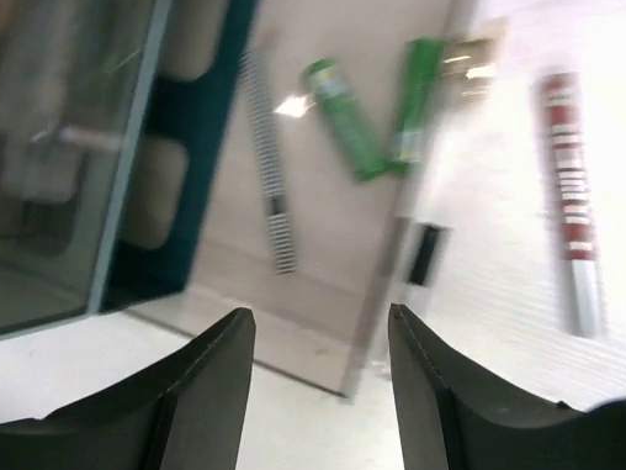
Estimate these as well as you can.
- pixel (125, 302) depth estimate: 26 centimeters
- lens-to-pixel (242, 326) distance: 13 centimeters
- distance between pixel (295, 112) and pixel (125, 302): 14 centimeters
